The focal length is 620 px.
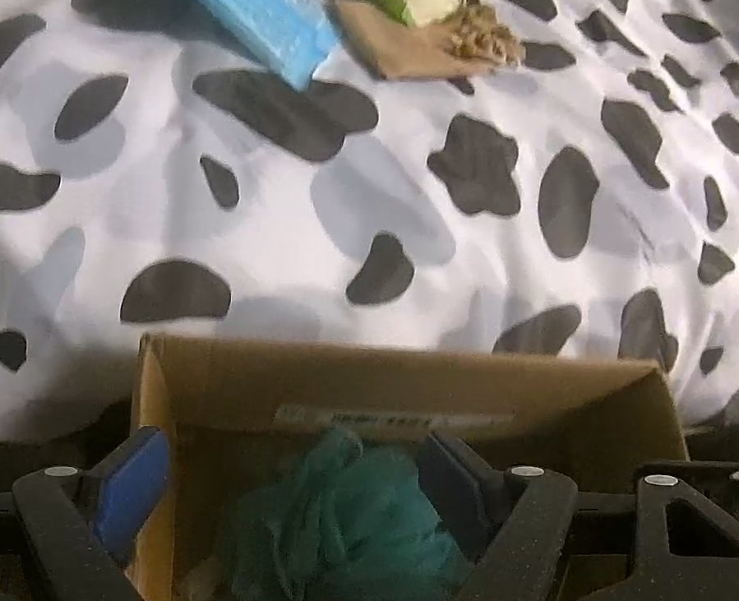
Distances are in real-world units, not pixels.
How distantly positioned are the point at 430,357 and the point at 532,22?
34.9cm

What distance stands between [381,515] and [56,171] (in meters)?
0.232

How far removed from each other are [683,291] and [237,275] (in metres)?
0.295

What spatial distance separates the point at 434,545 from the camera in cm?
29.6

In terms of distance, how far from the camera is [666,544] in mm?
74

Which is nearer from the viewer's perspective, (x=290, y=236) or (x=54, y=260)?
(x=54, y=260)

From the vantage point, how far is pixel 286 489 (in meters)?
0.297

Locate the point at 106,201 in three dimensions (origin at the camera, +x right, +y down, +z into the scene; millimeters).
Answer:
(-123, -47, 267)

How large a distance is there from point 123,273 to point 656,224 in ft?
1.076

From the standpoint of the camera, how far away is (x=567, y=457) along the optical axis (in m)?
0.351

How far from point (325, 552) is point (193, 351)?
0.392 ft

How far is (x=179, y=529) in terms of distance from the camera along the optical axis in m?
0.285

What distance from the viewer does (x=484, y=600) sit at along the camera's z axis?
0.066 metres

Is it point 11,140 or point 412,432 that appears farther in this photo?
point 412,432

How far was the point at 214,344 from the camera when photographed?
9.27 inches

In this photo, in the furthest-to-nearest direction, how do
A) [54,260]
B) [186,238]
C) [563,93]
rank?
[563,93]
[186,238]
[54,260]

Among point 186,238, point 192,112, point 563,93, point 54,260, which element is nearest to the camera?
point 54,260

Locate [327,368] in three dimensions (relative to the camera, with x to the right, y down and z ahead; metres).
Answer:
(-0.018, 0.029, 0.257)

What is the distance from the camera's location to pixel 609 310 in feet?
1.181

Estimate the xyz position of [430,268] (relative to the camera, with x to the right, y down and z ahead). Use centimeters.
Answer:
(3.2, -1.7, 32.1)

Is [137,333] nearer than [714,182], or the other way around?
[137,333]

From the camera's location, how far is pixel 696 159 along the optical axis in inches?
17.54
